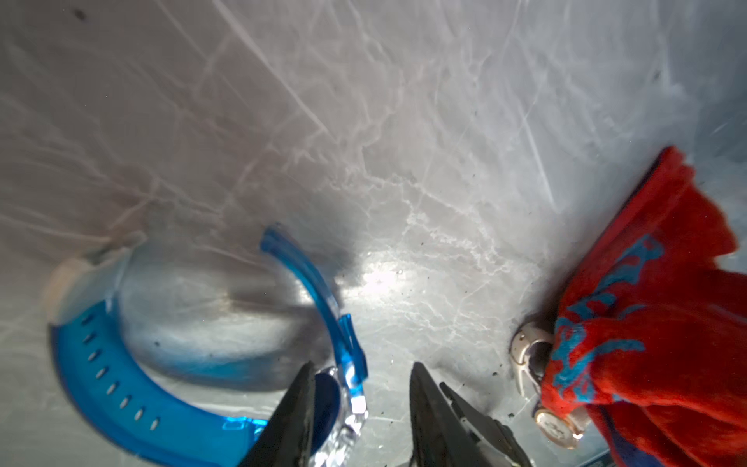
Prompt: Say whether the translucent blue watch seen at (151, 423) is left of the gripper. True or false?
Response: true

